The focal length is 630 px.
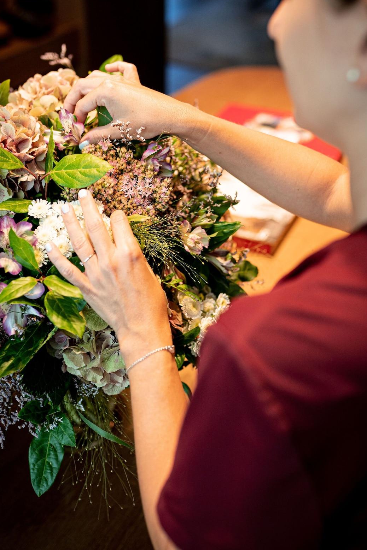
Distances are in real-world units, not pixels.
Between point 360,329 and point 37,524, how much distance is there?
0.63m

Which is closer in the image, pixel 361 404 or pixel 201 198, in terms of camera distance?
pixel 361 404

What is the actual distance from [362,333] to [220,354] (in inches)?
4.6

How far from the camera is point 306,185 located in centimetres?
105

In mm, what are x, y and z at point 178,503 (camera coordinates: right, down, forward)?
(-4, 203, 563)

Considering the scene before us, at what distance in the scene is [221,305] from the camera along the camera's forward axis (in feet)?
2.99

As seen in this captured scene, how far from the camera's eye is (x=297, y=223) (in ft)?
5.08

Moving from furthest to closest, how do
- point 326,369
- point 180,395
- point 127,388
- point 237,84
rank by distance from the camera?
point 237,84 > point 127,388 > point 180,395 > point 326,369

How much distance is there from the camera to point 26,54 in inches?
122

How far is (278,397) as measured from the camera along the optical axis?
0.50m

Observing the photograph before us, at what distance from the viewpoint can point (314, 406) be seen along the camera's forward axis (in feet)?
1.66

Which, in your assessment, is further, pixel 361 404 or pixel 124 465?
pixel 124 465

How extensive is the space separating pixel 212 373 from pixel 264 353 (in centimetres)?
5

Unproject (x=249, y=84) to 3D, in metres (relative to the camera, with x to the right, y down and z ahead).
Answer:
(0.24, -0.70, 2.27)

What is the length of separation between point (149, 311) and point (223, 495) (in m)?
0.25

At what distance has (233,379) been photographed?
0.52 m

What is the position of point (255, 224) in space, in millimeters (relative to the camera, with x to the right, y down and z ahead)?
(169, -119, 1476)

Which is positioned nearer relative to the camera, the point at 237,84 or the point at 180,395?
the point at 180,395

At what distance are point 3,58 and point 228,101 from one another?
1432mm

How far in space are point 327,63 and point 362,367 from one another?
0.86 ft

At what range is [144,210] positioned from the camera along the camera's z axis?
2.76 ft

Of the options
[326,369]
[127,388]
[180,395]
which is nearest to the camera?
[326,369]

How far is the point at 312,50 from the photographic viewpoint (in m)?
0.55
